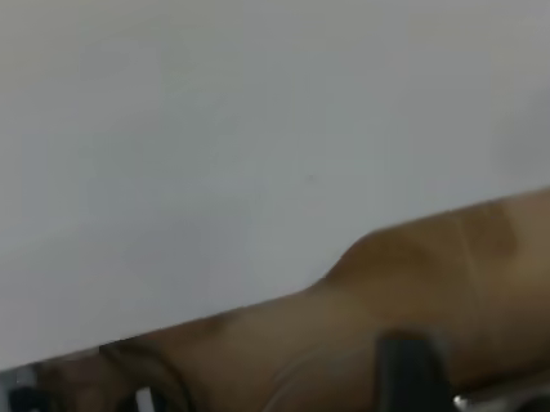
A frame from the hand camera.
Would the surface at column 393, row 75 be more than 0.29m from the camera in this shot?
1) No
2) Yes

2

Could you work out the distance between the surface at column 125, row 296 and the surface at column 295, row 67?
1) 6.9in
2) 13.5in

1

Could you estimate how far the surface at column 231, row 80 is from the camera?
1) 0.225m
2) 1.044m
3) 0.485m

3

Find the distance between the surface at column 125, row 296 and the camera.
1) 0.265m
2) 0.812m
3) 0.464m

3

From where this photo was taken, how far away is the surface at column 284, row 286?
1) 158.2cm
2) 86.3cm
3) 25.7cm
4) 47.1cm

4

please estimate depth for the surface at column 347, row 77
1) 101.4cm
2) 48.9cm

2

